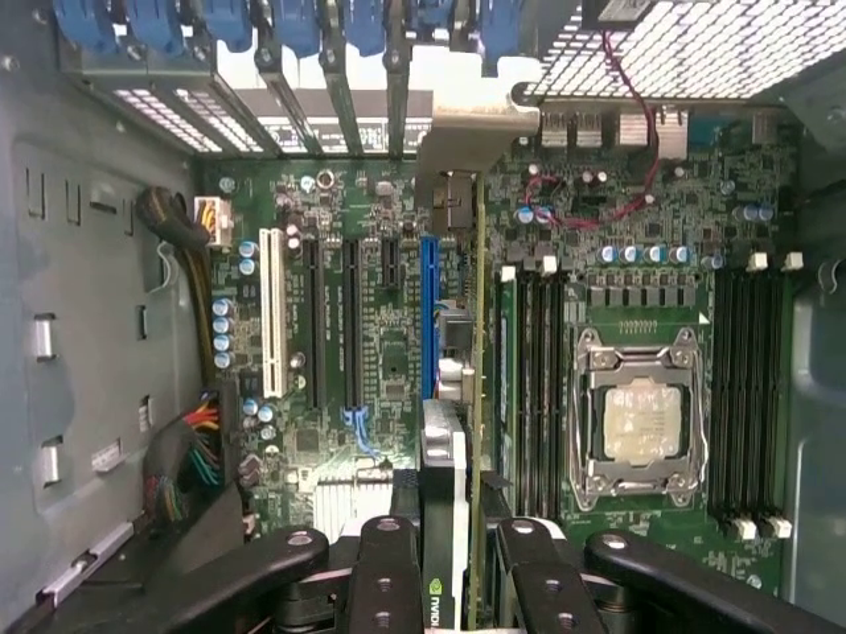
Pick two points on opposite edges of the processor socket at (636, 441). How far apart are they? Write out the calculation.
Real size ≈ 8.2 cm
Opposite edges: (635, 347), (637, 493)
Size in pixels = √((637 − 635)² + (493 − 347)²) = 146 px
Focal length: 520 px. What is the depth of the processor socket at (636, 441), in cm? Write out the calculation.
Distance from the camera = focal length × real size ÷ size in pixels = 520 × 8.2 ÷ 146 = 29.2 cm
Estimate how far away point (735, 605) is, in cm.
8.0
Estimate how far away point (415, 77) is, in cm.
17.3
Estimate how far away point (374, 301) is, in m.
0.279
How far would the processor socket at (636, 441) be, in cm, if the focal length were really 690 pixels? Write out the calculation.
Distance from the camera = focal length × real size ÷ size in pixels = 690 × 8.2 ÷ 146 = 38.8 cm
